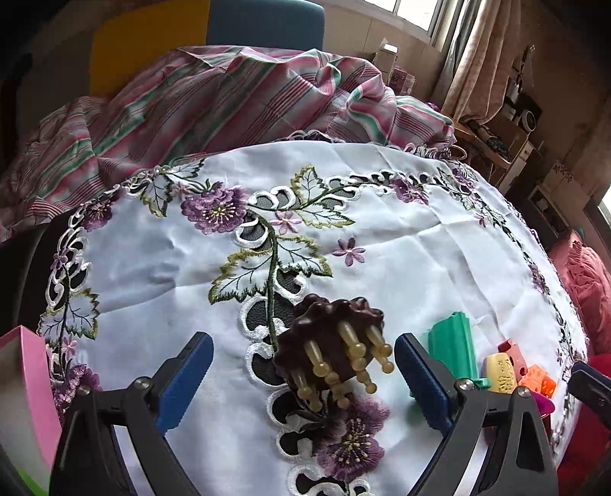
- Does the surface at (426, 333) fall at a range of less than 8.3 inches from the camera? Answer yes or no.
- yes
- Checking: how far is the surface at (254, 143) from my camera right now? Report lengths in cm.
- 32.1 centimeters
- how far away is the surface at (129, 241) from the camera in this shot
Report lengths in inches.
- 6.3 inches
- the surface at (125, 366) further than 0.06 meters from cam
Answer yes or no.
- yes
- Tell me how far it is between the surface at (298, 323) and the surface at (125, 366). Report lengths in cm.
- 11.9 centimeters
